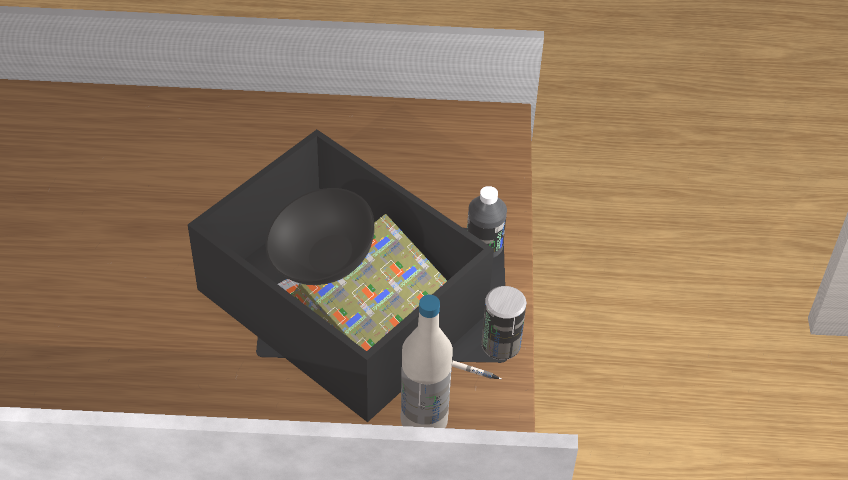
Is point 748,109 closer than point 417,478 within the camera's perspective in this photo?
No

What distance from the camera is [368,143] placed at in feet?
8.768

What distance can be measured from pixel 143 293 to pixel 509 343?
0.635 meters

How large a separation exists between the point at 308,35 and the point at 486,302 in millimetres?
684

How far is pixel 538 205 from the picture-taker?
3.479 m

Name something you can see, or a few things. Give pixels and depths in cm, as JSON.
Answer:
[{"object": "box", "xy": [375, 288], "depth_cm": 233.5}]

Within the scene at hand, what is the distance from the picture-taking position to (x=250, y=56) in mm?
2691

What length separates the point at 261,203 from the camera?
242.1 centimetres

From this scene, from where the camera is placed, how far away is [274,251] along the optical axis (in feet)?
7.556

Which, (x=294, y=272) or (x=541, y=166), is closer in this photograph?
(x=294, y=272)

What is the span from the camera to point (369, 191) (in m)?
2.429

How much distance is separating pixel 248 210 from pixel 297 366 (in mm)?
283

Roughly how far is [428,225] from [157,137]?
2.033 ft

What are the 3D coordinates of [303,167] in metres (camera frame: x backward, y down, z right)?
(-2.464, -0.126, -0.210)

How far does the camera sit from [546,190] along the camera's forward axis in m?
3.512

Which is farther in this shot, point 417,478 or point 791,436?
point 791,436

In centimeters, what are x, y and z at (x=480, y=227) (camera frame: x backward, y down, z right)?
(-243.3, -2.1, 9.7)

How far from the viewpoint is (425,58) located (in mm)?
2677
